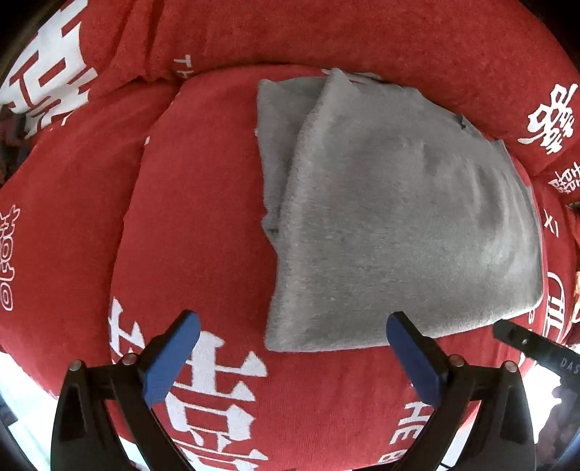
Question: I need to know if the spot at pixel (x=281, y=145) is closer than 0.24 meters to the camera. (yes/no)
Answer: Yes

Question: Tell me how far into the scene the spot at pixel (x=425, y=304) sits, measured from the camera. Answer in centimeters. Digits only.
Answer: 15.7

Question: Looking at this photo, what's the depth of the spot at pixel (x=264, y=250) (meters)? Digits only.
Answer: 0.175

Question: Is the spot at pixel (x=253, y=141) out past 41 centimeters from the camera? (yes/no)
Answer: No

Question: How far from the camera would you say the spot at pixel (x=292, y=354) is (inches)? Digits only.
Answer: 6.3

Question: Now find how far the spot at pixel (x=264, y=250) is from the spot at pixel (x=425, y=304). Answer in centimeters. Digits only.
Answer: 14.1

